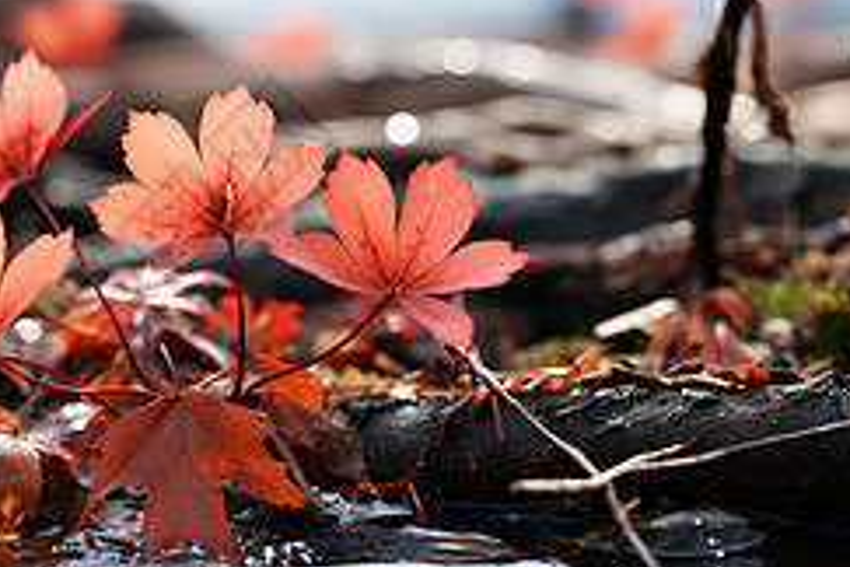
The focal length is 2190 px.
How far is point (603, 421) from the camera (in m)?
0.516
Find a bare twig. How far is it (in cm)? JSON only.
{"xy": [729, 57], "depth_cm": 57.3}
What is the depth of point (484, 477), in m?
0.527
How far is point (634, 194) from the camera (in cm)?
77.3
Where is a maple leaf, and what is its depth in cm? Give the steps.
Location: (404, 243)
Opposite edges: (327, 215), (505, 281)
Apparent span = sqrt((505 - 327)**2 + (281 - 215)**2) = 190 px
Physical span ~ 4.1 cm
Depth = focal length * physical span / apparent span = 2190 * 4.1 / 190 = 47.3 cm
